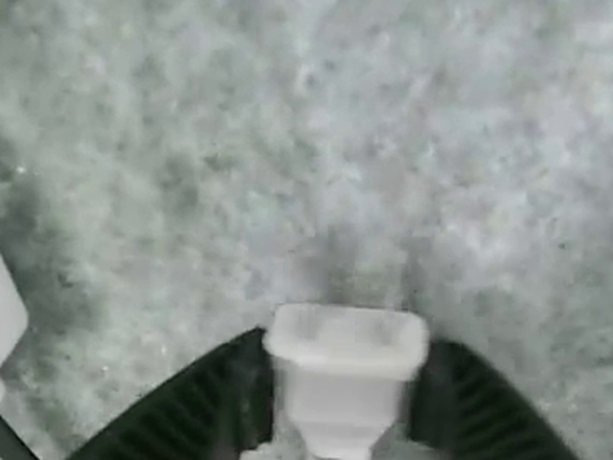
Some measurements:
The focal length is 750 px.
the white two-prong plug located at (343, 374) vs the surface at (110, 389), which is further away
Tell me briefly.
The surface at (110, 389) is deeper.
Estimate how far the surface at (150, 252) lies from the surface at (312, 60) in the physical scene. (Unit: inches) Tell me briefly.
I'd say 1.6 inches.
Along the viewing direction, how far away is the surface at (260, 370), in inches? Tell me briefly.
About 4.5 inches.
